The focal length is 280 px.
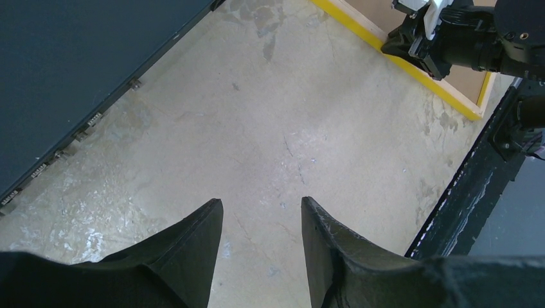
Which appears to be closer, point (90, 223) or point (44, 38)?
point (44, 38)

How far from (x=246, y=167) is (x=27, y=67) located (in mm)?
215

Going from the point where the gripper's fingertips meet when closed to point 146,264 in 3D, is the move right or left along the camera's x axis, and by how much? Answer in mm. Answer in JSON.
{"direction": "left", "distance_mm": 22}

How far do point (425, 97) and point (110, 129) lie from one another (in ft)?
1.461

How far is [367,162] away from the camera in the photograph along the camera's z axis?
0.403 meters

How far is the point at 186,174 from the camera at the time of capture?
306 mm

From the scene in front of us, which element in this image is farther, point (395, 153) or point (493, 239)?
point (493, 239)

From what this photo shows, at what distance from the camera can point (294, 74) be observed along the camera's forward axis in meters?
0.351

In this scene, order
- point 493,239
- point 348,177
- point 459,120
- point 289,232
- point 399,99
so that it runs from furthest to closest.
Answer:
point 493,239, point 459,120, point 399,99, point 348,177, point 289,232

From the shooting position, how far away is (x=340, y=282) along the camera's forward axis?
0.064m

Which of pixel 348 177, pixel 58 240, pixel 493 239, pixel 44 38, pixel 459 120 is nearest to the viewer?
pixel 44 38

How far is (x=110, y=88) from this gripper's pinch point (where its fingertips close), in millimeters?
182

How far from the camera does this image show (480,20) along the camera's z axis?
254 mm

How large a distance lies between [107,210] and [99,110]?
4.03 inches

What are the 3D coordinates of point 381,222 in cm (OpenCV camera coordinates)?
(15.9, 10.1, 41.8)

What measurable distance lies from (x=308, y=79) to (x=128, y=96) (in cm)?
21.3

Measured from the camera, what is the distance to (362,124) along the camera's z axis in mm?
396

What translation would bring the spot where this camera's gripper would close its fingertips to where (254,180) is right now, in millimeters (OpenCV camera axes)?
(-19, 4, 189)

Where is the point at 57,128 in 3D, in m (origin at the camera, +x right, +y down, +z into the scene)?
(-0.179, -0.023, 0.223)

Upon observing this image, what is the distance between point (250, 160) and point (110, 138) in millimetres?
149

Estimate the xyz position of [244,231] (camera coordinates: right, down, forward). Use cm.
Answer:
(-3.9, 9.0, 33.4)

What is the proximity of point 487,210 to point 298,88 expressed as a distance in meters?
0.435

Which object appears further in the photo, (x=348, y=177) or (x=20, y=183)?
(x=348, y=177)

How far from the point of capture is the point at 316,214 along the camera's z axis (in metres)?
0.112

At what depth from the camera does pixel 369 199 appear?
40.7 centimetres

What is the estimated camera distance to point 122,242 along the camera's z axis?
284mm

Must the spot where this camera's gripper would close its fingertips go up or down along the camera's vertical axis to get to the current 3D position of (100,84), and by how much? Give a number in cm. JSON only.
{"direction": "up", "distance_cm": 8.7}
